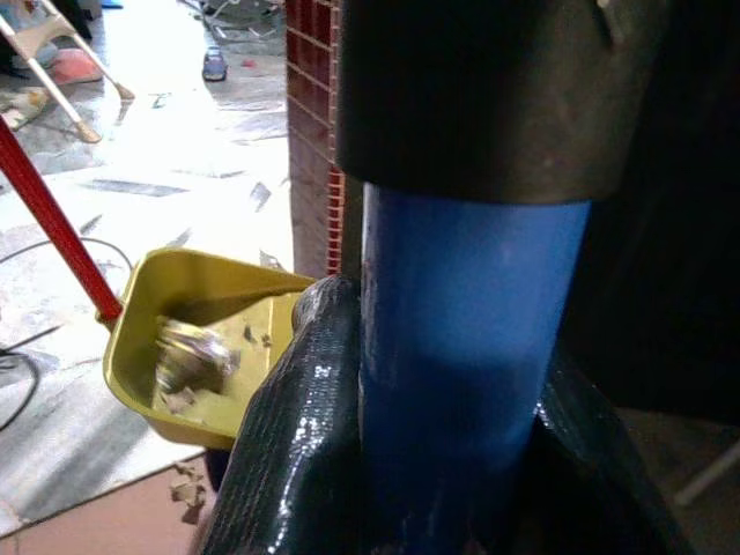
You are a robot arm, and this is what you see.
**Question:** Find the depth of the dustpan @ [191, 363]. Answer in a sentence.
**Answer:** It's 56.0 cm away.

**Question:** The dustpan @ [191, 363] from the surface at [113, 502], distance? Answer in a sentence.
**Answer:** The distance is about 41.0 cm.

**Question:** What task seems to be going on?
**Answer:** Cleaning up trash

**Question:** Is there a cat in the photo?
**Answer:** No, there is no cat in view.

**Question:** Could you estimate how far the surface at [30, 332] is from the camera? Tell me briefly.
**Answer:** Roughly 104.2 cm.

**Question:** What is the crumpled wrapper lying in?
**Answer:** The yellow dustpan

